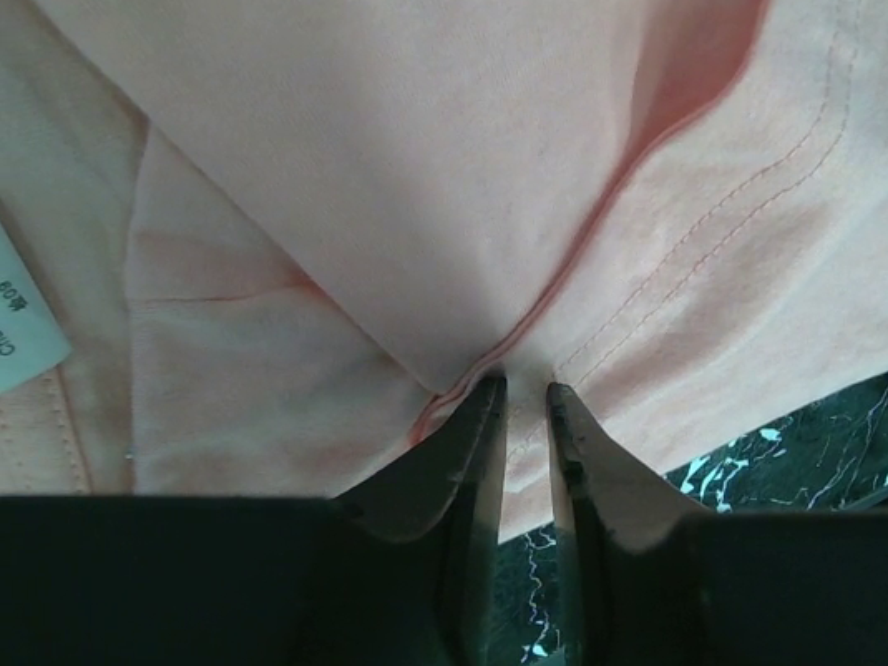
- which way do i move the gripper sideways to get away from the cloth at (x=697, y=168)?
- left
- Does the white label at (x=34, y=344) have to be shifted right or left in the frame to come in line with the gripper?
- right
- i'm wondering: would 0.9 cm forward leave the fingertips short of the cloth at (x=697, y=168)? Write 1 for yes and 0 for no.
- 1
- Picture-wise, does getting the cloth at (x=697, y=168) to the white label at (x=34, y=344) require moving it down or up?
- down
